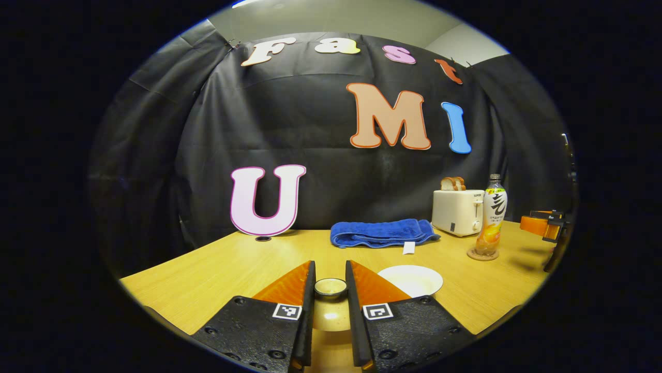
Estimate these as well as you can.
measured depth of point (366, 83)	58.6 cm
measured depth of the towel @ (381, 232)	48.4 cm
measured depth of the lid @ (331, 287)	9.9 cm
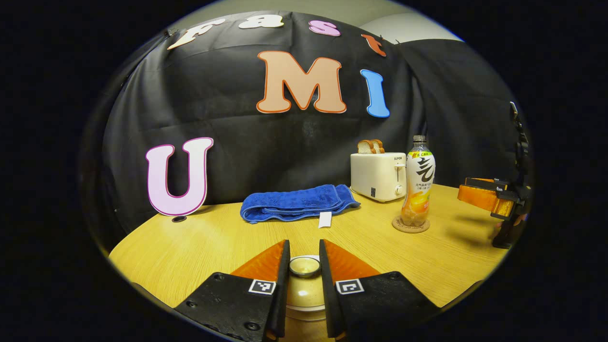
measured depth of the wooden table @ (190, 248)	21.2 cm
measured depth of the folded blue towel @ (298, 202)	44.2 cm
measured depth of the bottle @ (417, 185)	23.3 cm
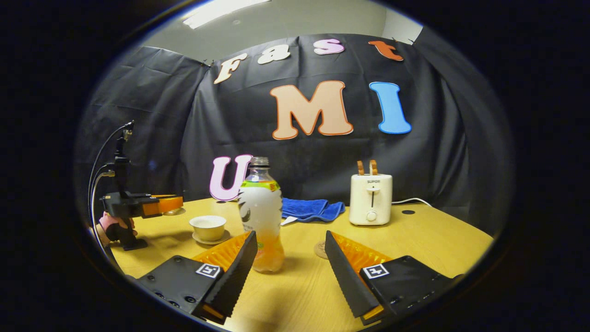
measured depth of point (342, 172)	68.7 cm
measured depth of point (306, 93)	66.2 cm
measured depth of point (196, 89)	98.1 cm
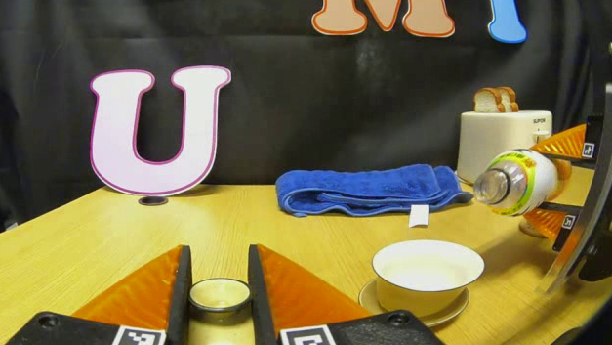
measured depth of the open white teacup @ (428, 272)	19.6 cm
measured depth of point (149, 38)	57.9 cm
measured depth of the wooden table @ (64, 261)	24.8 cm
